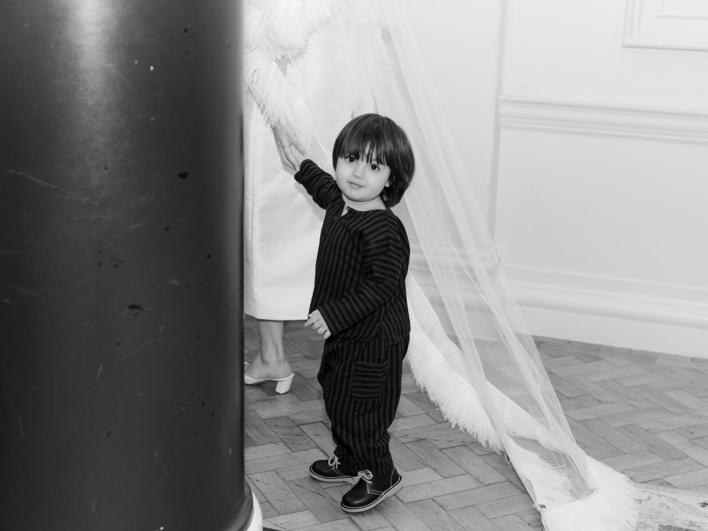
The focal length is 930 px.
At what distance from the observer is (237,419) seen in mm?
1489

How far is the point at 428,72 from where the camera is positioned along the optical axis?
2067 mm

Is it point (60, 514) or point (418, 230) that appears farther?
point (418, 230)

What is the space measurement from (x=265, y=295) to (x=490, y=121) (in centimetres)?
110

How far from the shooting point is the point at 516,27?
303 cm

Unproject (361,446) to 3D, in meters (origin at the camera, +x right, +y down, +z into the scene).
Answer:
(0.02, 0.39, 2.01)

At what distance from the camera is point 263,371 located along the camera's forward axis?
2642 mm

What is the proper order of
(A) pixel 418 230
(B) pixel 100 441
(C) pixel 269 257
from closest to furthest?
(B) pixel 100 441 < (A) pixel 418 230 < (C) pixel 269 257

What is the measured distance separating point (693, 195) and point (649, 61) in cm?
45

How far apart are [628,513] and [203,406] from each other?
1.07 m

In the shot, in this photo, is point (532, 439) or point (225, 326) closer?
point (225, 326)

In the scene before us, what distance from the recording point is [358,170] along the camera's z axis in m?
1.85

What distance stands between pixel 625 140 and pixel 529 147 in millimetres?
315

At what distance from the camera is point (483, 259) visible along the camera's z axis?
2112mm

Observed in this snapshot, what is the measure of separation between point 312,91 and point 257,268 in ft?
1.65

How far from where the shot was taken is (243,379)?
149cm

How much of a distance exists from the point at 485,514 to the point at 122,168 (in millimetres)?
1196

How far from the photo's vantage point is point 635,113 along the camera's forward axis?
2954mm

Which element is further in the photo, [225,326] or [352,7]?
[352,7]

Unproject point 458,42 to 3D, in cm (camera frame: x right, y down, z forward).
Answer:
(35, -75, 312)

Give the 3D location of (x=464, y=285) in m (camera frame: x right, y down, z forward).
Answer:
(0.26, 0.05, 2.18)

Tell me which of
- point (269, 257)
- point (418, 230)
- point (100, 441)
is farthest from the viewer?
point (269, 257)

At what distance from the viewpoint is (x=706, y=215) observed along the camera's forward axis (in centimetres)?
298
